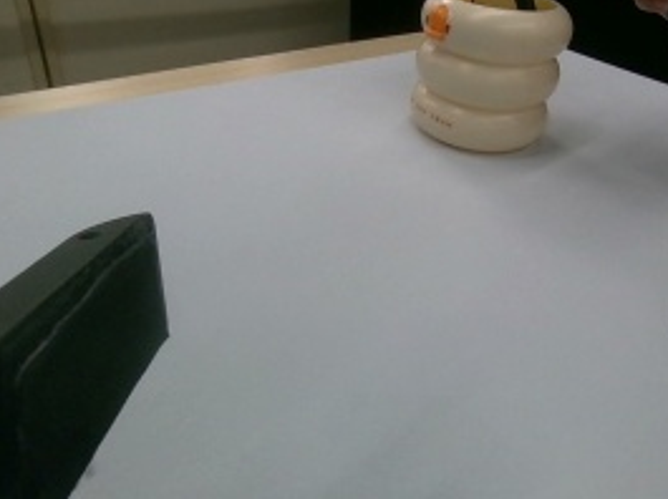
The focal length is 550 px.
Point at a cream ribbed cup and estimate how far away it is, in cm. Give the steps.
Location: (490, 71)
Edges: (422, 45), (555, 83)
Apparent size = √((555 − 422)² + (83 − 45)²) = 138 px
Actual size ≈ 9.4 cm
Distance from the camera = focal length × actual size ÷ apparent size = 550 × 9.4 ÷ 138 = 37.5 cm
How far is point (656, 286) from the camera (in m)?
0.28
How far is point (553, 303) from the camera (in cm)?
25.9
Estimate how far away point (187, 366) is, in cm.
21.0
